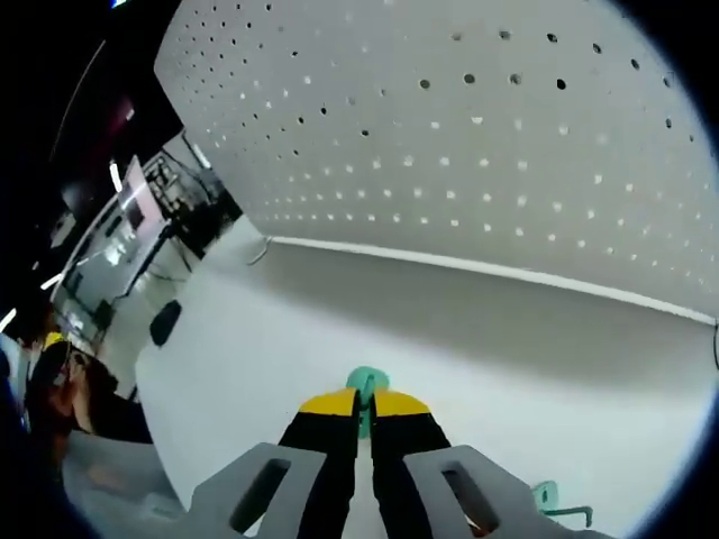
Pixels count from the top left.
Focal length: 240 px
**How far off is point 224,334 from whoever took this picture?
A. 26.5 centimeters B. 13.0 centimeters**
A. 26.5 centimeters

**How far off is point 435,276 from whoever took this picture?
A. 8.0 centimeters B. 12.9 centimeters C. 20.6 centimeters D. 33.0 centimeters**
C. 20.6 centimeters

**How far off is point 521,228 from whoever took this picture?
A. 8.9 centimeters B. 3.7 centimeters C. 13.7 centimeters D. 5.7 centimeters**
C. 13.7 centimeters

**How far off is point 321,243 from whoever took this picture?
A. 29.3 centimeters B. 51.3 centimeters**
A. 29.3 centimeters

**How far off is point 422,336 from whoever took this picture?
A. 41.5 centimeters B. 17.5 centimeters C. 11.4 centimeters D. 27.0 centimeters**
B. 17.5 centimeters

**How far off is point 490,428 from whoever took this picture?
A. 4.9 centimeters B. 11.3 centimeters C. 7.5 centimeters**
B. 11.3 centimeters

